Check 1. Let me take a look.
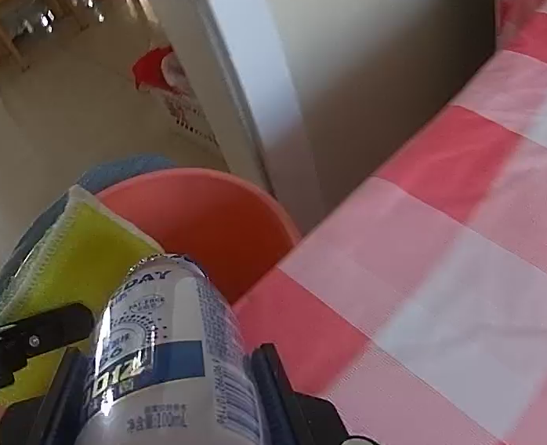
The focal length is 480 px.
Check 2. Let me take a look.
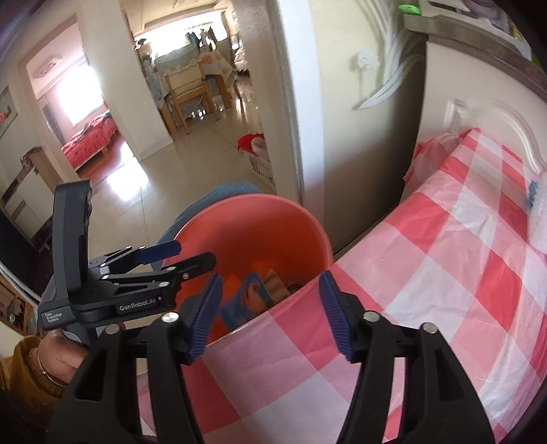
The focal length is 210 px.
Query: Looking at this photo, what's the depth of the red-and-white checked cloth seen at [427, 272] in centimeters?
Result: The depth is 11.7 centimeters.
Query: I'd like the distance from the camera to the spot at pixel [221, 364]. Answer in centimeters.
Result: Close to 11.0 centimeters.
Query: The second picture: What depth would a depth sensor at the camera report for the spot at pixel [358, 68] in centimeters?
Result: Around 29.8 centimeters.
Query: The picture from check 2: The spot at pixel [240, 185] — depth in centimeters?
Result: The camera is 38.2 centimeters from the spot at pixel [240, 185].
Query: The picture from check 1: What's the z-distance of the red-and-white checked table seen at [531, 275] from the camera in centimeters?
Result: Close to 15.2 centimeters.
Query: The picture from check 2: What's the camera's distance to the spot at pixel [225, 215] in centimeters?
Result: Estimated at 30.8 centimeters.
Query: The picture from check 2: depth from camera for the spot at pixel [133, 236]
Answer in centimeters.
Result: 110.0 centimeters, roughly.
